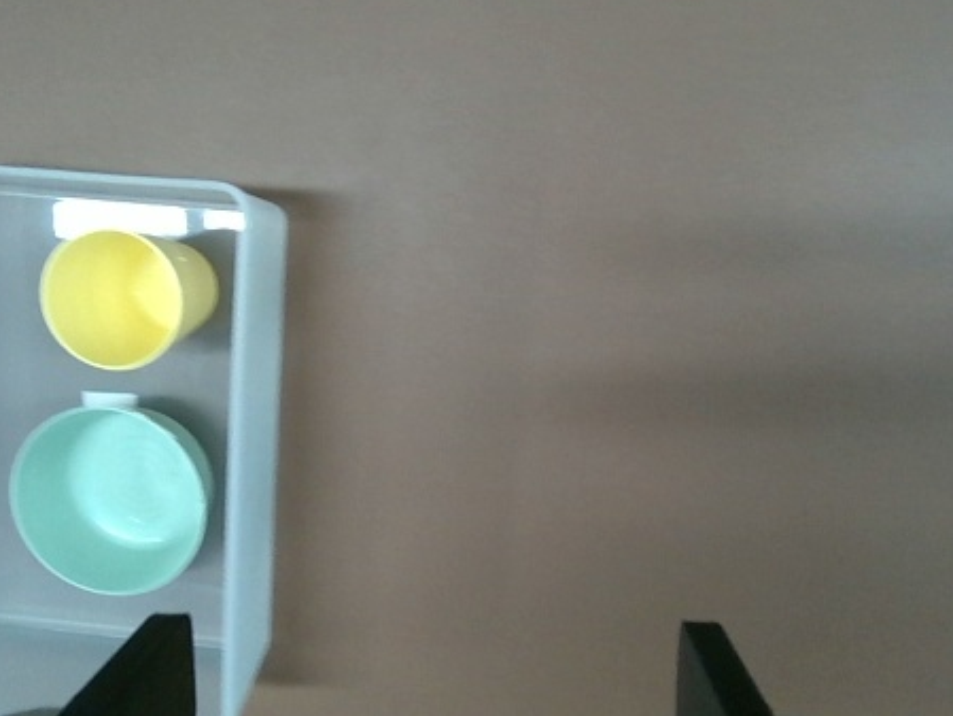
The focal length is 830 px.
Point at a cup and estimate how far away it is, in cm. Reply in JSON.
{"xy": [124, 294], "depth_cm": 49.8}
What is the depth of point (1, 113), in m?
0.511
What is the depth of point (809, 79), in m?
0.486
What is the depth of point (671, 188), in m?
0.499
